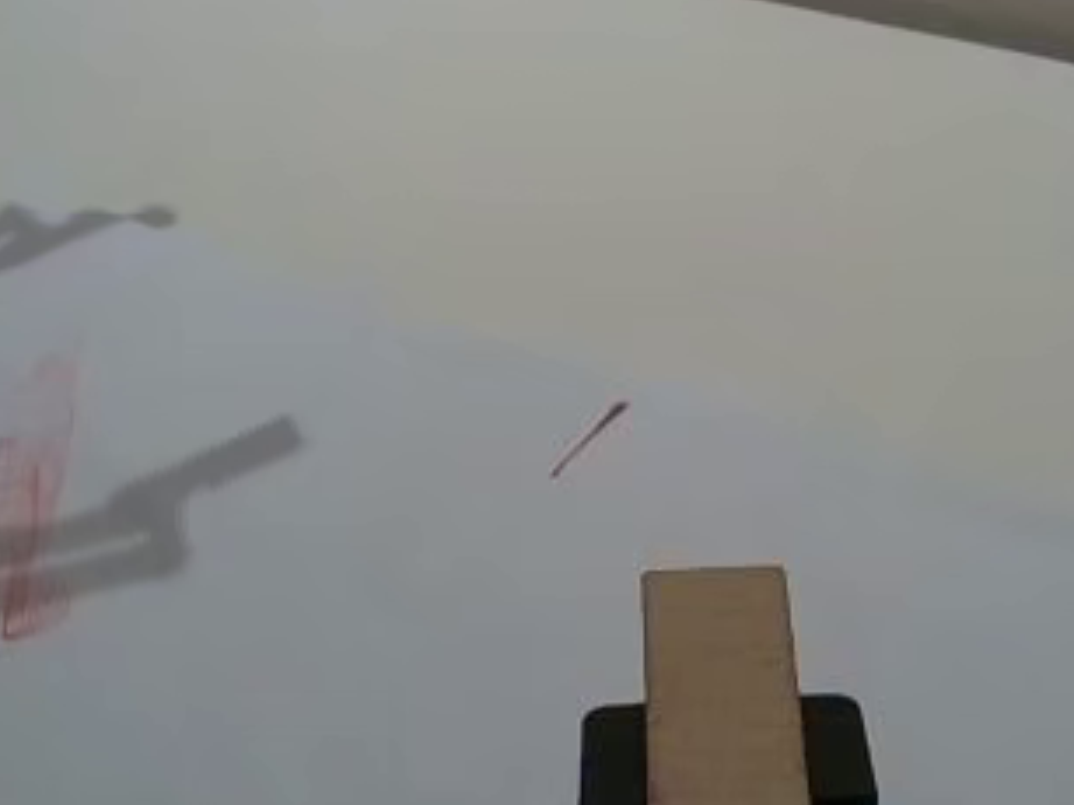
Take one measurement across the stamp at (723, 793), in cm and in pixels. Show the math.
True span ≈ 1.8 cm
Endpoints: (644, 798), (808, 789)
Apparent span = √((808 − 644)² + (798 − 789)²) = 164 px
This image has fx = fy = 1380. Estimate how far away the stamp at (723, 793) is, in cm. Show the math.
Distance = focal length × true span ÷ apparent span = 1380 × 1.8 ÷ 164 = 15.1 cm
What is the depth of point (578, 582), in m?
0.248
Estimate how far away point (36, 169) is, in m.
0.343
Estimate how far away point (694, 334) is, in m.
0.282
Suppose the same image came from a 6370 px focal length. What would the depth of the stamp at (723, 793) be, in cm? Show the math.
Distance = focal length × true span ÷ apparent span = 6370 × 1.8 ÷ 164 = 69.9 cm
